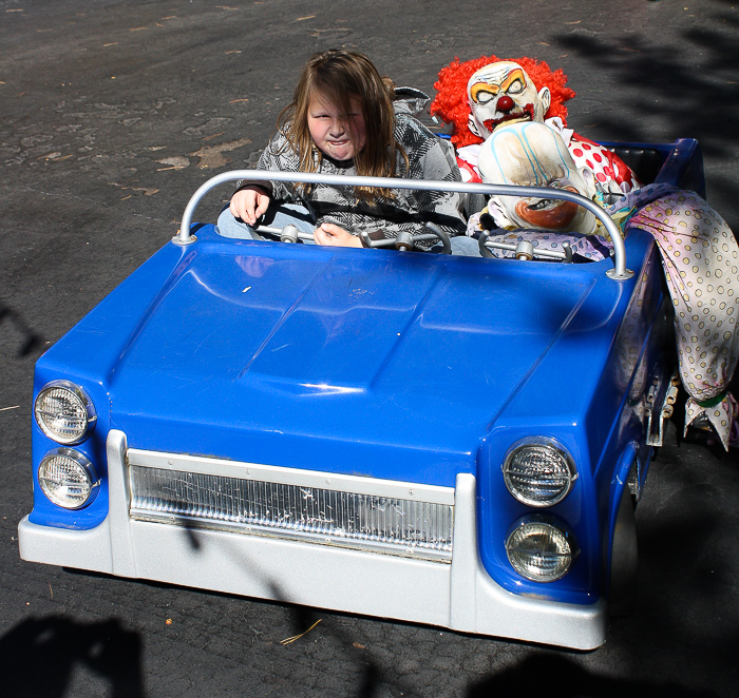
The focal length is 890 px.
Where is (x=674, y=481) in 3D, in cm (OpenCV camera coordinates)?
(109, 47, 316)

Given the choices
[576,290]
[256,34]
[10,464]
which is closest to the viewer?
[576,290]

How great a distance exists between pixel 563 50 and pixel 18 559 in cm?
752

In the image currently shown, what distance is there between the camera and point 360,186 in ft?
9.84

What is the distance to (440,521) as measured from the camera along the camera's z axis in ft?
6.92

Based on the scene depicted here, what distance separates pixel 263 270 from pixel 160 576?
3.23 ft

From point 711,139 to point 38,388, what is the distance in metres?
5.44

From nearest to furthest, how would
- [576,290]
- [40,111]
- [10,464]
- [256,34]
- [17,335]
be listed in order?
[576,290] → [10,464] → [17,335] → [40,111] → [256,34]

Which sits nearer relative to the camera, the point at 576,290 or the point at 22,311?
the point at 576,290

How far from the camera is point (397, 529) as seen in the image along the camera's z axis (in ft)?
7.05

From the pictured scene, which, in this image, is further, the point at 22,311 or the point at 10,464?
the point at 22,311

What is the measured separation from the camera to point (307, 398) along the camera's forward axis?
221 centimetres

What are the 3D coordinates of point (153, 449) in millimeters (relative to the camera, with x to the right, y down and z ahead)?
(-548, 256, 2254)

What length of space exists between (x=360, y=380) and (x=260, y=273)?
696 mm

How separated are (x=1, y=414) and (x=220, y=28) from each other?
7825 millimetres

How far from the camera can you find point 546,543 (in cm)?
209

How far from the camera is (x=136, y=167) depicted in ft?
20.9

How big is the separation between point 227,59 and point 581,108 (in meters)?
3.85

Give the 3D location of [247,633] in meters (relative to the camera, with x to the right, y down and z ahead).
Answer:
(-0.35, 0.82, 2.57)

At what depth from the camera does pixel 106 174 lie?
20.6 ft

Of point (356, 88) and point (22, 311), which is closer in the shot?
point (356, 88)

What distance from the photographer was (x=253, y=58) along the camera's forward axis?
29.7 ft

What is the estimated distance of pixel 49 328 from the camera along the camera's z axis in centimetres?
432
